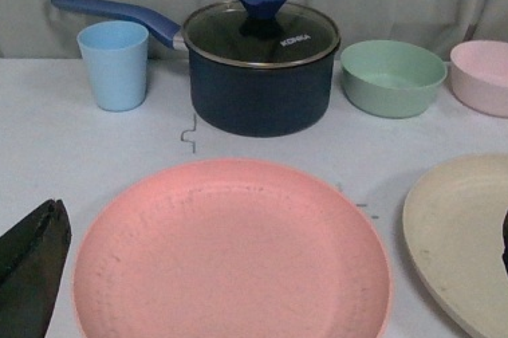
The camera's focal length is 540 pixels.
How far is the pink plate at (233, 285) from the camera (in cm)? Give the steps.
Physical size ≈ 21.5 cm
Edges: (73, 283), (392, 283)
Size in pixels = 392 - 73 = 319 px
Depth = focal length · physical size / size in pixels = 540 · 21.5 / 319 = 36.4 cm
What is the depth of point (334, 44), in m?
0.543
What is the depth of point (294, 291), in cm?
39.3
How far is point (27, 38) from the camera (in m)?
0.679
